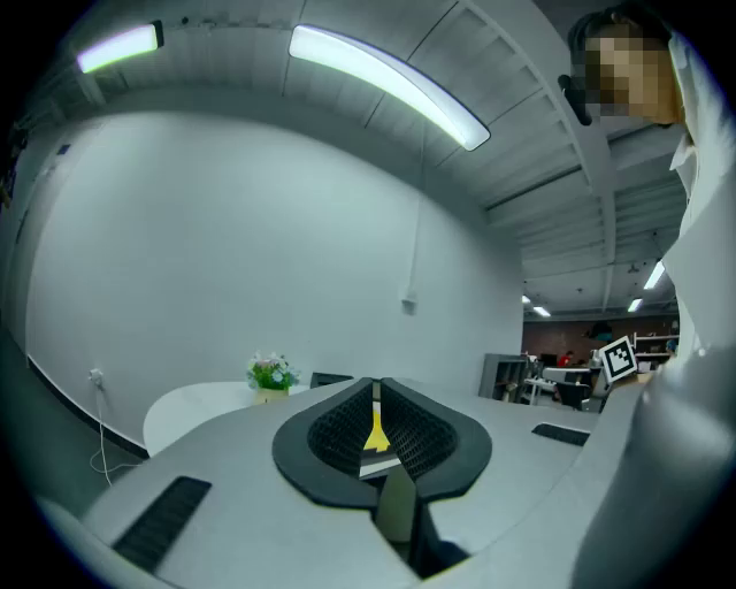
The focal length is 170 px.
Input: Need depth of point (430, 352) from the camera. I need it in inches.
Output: 43.3 in, roughly.
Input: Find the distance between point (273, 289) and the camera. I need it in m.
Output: About 0.729 m from the camera.
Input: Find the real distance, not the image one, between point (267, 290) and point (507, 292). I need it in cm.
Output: 222.3 cm
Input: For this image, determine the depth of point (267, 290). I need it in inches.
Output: I'd estimate 28.2 in.
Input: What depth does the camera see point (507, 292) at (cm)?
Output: Its depth is about 166.3 cm.
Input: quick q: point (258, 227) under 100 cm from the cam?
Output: yes
